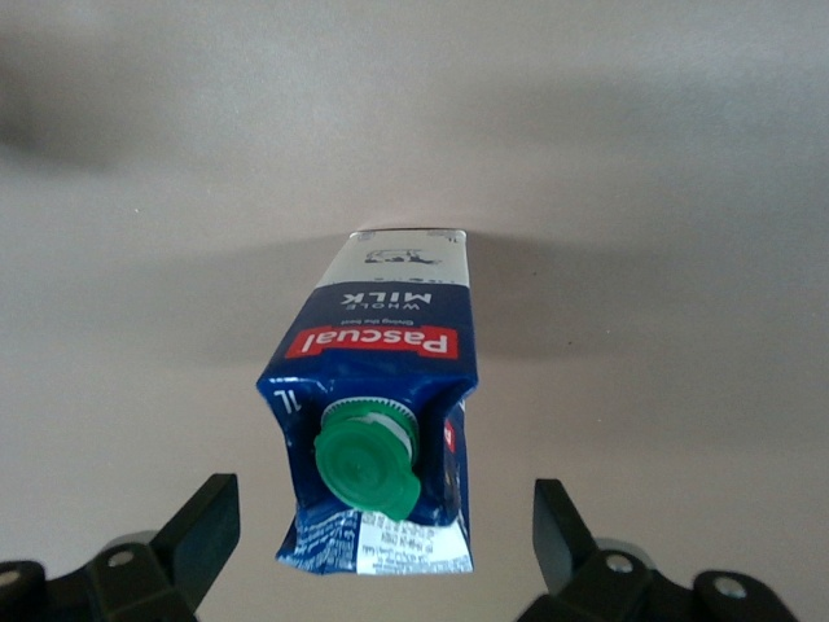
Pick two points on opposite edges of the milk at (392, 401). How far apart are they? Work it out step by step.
Physical size ≈ 6.0 cm
Edge pixels: (267, 401), (463, 401)
Apparent size = 463 − 267 = 196 px
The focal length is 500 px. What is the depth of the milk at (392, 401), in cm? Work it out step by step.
Distance = focal length × physical size / apparent size = 500 × 6.0 / 196 = 15.3 cm
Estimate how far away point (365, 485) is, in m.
0.14
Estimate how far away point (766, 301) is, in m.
0.33
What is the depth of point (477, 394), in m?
0.37
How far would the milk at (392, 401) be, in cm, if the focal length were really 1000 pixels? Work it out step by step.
Distance = focal length × physical size / apparent size = 1000 × 6.0 / 196 = 30.6 cm
